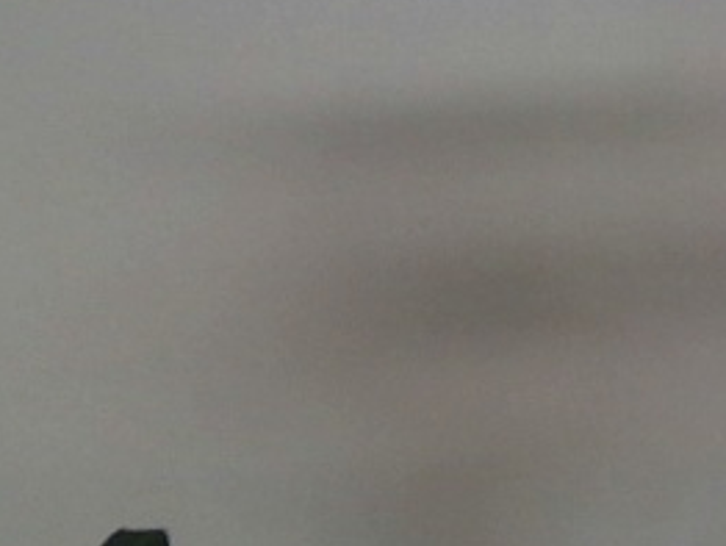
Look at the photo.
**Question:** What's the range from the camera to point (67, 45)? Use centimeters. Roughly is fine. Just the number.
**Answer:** 57

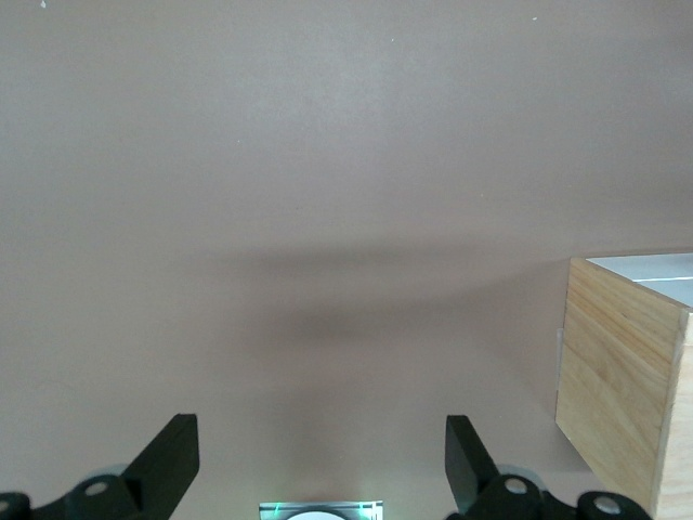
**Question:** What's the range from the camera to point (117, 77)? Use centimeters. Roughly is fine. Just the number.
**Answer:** 50

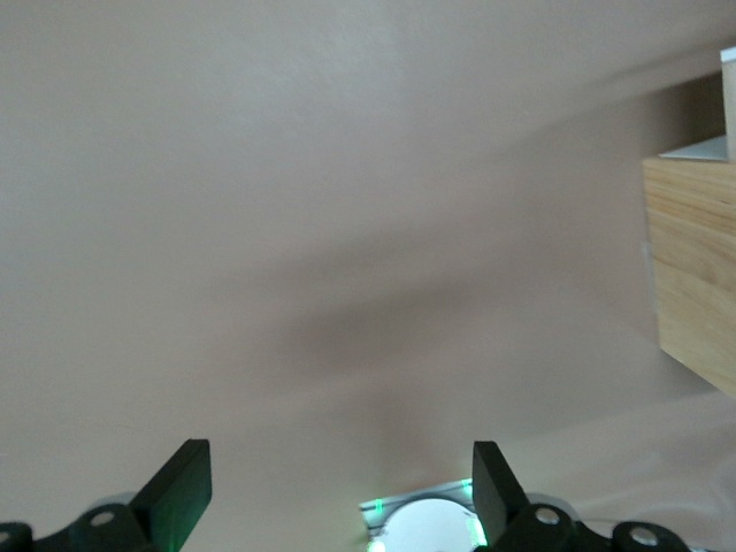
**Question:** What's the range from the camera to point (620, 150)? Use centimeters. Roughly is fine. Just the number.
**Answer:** 51

